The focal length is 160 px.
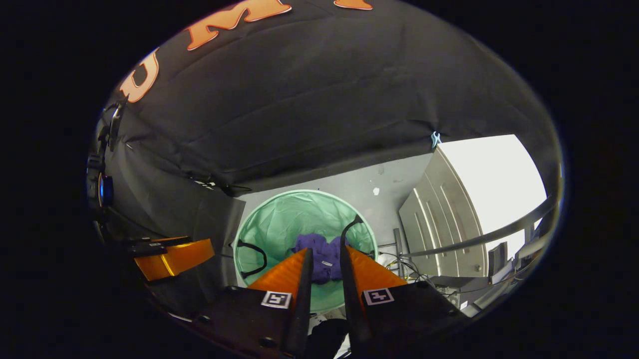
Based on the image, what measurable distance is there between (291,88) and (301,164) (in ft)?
1.797

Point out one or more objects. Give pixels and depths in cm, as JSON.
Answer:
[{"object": "grey panelled cabinet", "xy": [439, 224], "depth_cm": 38.0}]

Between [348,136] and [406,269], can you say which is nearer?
[406,269]

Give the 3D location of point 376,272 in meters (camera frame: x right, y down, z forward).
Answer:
(0.040, 0.072, 0.093)

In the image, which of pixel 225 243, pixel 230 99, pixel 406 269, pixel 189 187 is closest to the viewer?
pixel 230 99

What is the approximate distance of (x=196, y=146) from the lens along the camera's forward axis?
62.1 centimetres

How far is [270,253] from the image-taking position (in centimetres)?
50.8

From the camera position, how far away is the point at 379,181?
99.5 centimetres

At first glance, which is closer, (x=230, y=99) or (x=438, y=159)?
(x=438, y=159)

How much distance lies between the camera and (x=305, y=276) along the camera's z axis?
0.315 ft

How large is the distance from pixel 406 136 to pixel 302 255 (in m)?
1.007

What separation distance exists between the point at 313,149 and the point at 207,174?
0.706 m

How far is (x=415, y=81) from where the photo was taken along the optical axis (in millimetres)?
493

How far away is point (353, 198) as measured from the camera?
0.982m

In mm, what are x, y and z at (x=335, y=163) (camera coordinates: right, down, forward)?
(95, -149, 1022)

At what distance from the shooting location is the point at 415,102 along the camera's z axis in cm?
62.2

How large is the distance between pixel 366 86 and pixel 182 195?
1.154 m

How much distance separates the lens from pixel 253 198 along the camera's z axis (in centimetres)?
113.8
